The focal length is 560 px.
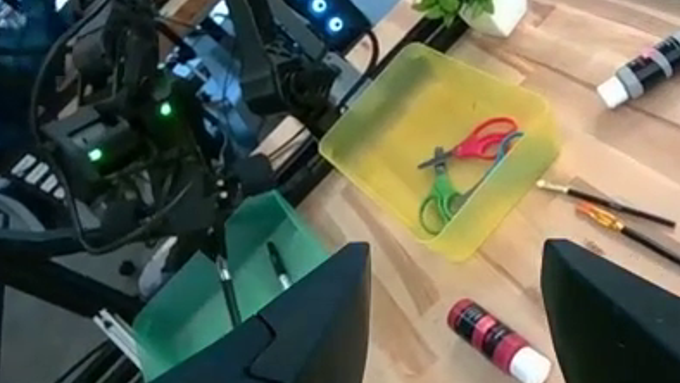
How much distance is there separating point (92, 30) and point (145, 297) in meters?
0.37

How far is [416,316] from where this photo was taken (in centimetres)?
56.9

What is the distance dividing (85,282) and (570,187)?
584 millimetres

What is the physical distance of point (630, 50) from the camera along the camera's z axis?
0.56 m

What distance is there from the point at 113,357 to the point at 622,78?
775 mm

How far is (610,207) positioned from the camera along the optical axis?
1.610ft

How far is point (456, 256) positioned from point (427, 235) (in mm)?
59

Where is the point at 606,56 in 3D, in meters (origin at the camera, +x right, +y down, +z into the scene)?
(0.293, -0.149, 0.582)

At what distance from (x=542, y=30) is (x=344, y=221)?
0.34 m

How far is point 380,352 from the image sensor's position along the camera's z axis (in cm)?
57.6

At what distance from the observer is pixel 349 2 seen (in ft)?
7.97

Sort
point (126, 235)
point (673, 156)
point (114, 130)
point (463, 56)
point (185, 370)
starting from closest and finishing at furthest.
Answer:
point (185, 370)
point (673, 156)
point (114, 130)
point (126, 235)
point (463, 56)

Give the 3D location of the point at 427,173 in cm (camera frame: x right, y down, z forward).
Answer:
(10.5, -2.2, 66.5)

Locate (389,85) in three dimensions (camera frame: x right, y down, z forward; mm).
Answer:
(65, -139, 730)

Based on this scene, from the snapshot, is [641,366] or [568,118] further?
[568,118]

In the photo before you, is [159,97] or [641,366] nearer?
[641,366]

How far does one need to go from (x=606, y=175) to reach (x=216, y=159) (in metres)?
0.40

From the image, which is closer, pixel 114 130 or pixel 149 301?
pixel 114 130

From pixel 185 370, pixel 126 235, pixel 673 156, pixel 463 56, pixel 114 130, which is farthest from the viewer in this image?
pixel 463 56

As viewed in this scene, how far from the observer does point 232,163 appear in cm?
63.4

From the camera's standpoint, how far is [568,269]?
0.09 m

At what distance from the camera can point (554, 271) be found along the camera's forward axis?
0.10 metres

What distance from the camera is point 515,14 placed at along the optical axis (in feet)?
2.25
